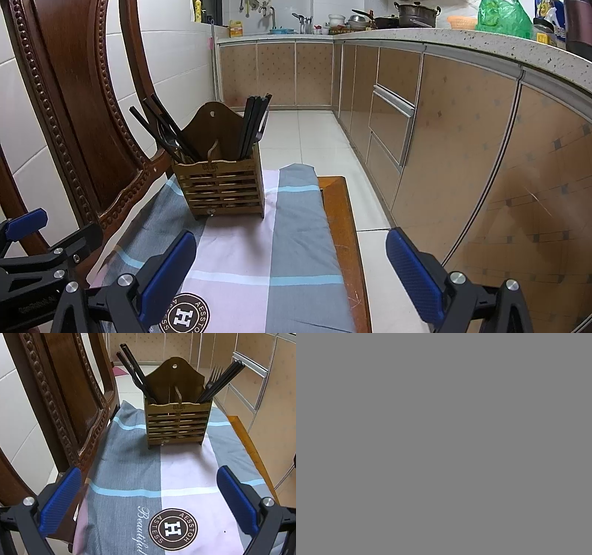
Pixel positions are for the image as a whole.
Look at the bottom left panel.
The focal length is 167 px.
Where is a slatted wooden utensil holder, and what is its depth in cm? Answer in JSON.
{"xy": [177, 423], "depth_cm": 36.2}
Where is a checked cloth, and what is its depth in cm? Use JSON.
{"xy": [127, 472], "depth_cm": 34.5}
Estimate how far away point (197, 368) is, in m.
1.926
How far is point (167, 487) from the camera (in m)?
0.313
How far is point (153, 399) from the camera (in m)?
0.362
